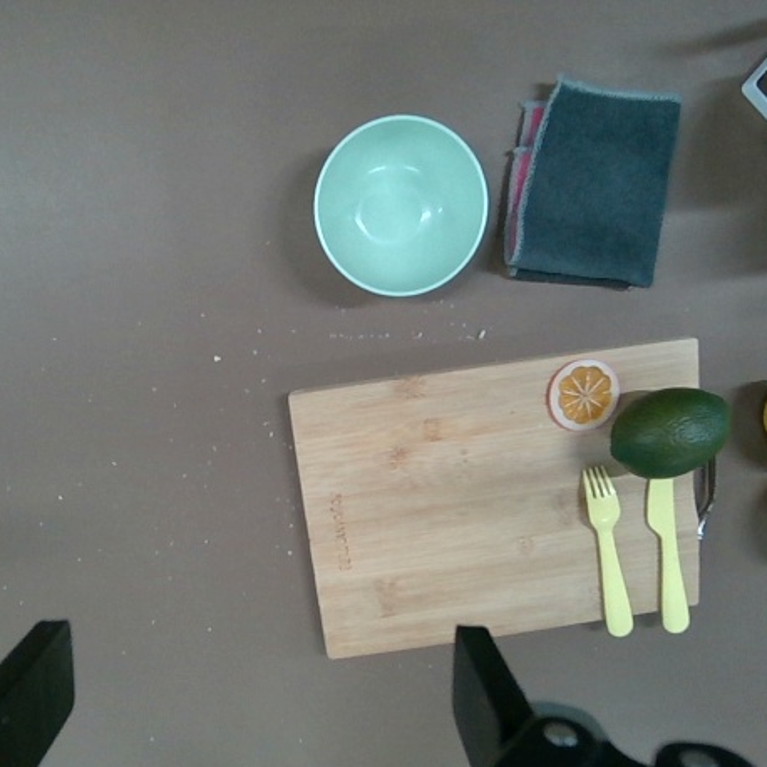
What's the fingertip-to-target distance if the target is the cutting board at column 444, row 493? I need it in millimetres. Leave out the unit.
384
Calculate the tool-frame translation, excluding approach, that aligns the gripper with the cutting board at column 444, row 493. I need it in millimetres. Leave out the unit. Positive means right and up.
[122, -55]
